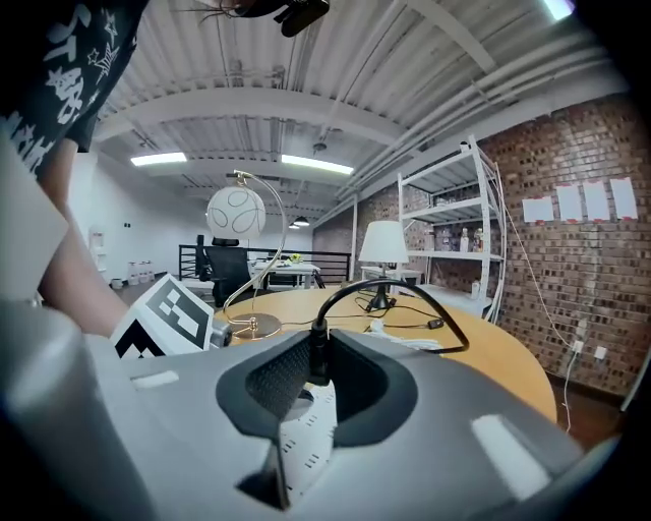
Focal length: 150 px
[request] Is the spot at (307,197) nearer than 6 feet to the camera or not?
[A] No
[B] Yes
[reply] [A]
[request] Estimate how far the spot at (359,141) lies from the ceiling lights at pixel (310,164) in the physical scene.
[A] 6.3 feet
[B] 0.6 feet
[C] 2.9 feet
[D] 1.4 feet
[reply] [C]
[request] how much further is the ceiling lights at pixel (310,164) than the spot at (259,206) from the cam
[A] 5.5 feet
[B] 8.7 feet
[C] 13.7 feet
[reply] [A]
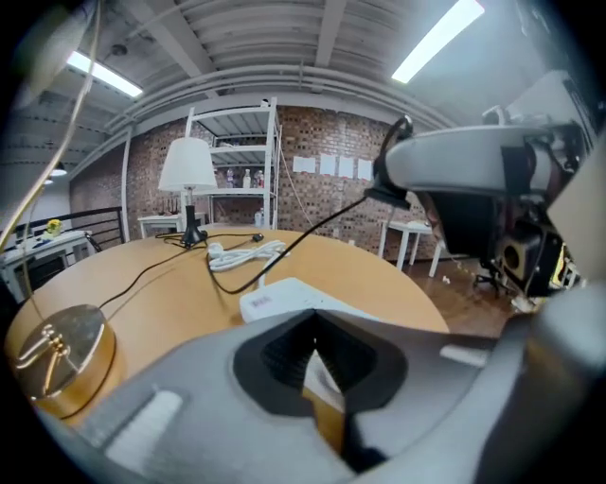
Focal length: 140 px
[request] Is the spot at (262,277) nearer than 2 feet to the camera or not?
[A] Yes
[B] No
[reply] [A]
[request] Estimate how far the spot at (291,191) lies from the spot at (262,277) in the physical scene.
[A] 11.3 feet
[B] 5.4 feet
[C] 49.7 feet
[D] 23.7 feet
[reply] [B]
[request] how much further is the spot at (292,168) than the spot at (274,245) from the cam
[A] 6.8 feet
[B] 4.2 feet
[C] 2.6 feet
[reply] [B]
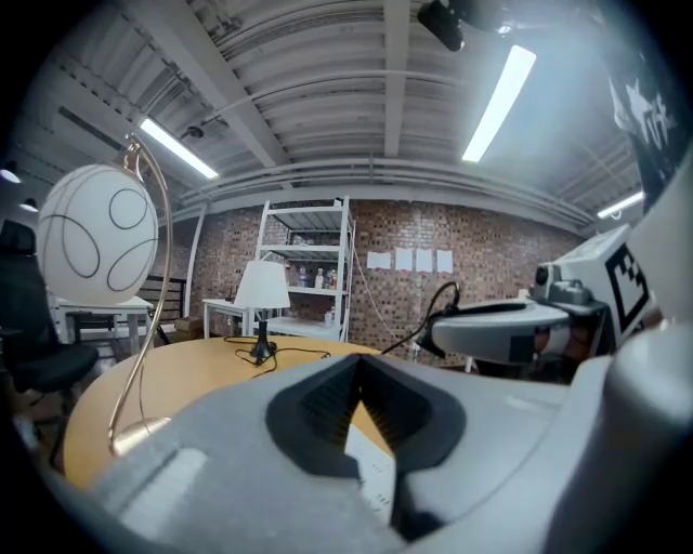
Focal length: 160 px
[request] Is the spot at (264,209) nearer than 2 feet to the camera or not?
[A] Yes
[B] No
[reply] [B]
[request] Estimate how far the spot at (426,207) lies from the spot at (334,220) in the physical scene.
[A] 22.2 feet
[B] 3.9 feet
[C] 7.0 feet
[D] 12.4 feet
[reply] [B]
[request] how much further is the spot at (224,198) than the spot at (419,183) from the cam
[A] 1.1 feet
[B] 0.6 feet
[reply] [A]
